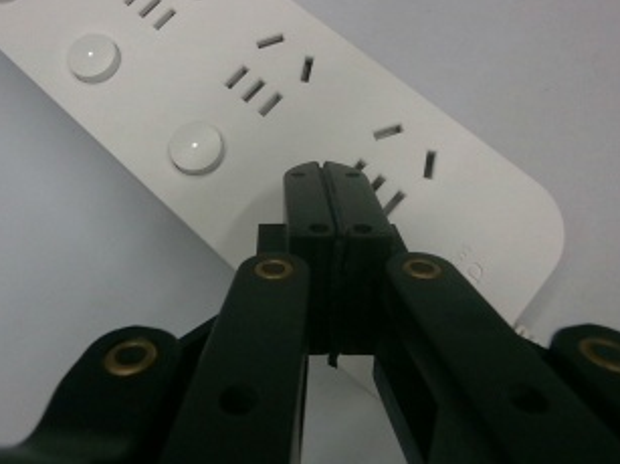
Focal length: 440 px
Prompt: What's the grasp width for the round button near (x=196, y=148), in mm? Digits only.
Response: 14

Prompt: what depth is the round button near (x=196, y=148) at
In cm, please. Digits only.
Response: 11.5

